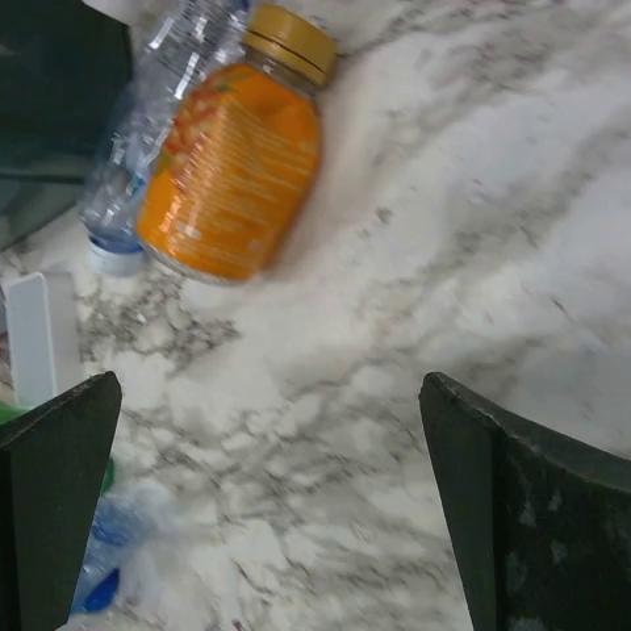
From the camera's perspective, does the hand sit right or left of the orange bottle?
right

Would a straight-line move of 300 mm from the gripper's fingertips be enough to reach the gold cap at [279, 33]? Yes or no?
Yes.

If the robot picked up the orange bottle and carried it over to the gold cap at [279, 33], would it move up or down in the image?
up

